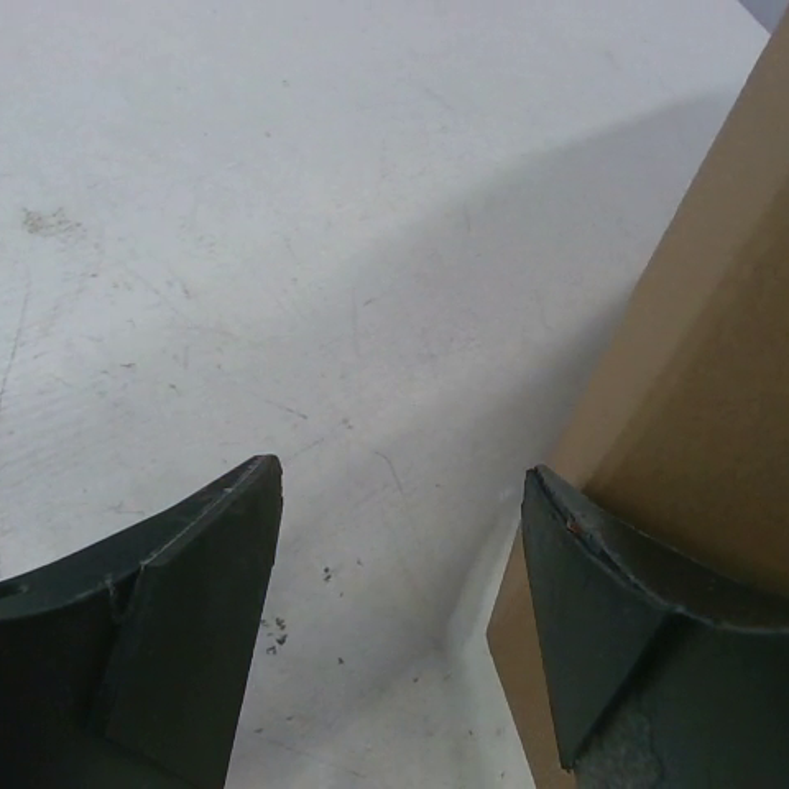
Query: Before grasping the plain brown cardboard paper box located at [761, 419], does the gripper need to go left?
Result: no
